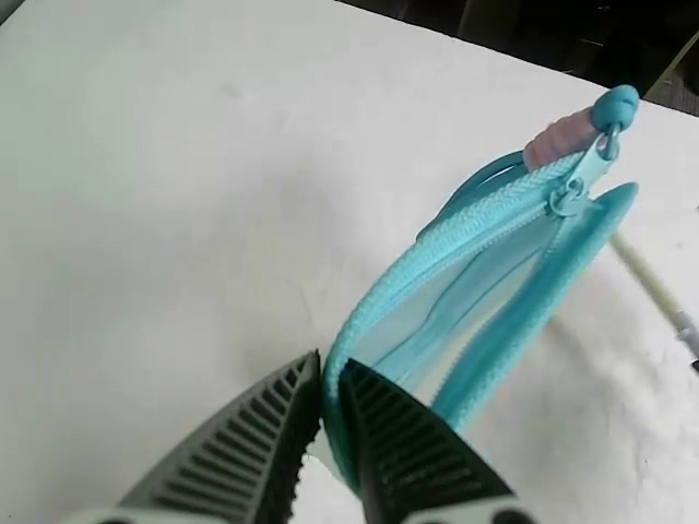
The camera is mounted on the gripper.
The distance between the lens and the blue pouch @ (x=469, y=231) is 14.4 cm.
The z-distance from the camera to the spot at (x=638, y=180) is 40.7 cm.
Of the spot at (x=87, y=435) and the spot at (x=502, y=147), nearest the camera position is the spot at (x=87, y=435).
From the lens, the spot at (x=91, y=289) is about 35.4 cm away.
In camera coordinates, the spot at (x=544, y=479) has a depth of 31.4 cm.
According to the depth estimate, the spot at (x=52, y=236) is 37.0 cm from the camera.
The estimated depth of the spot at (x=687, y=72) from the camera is 129.5 cm.
